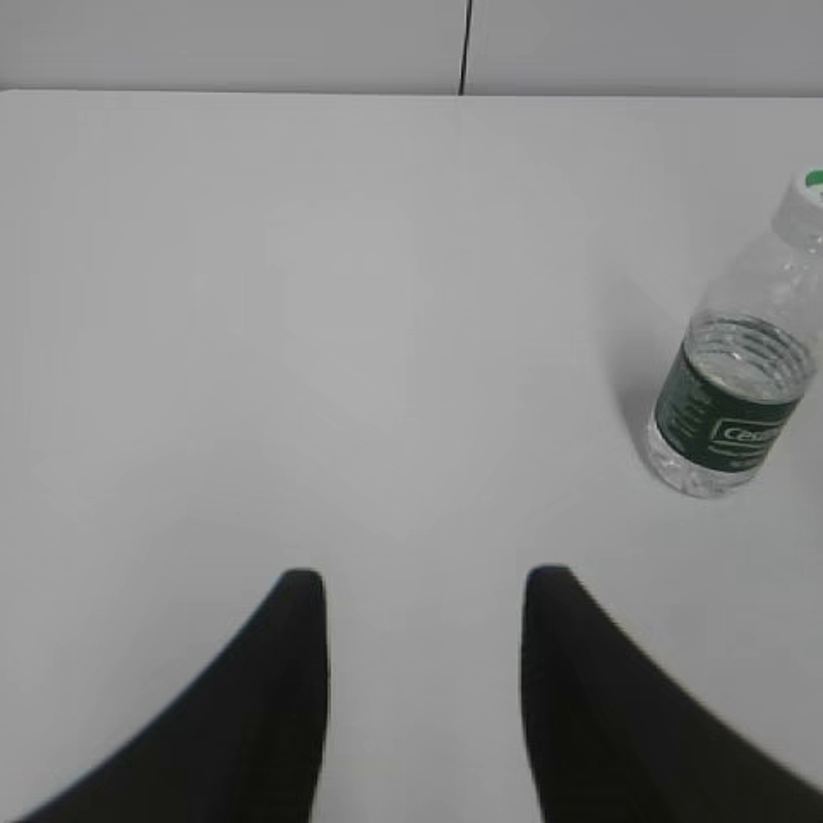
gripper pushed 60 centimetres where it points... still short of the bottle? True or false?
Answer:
False
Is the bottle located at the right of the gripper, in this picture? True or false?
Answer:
True
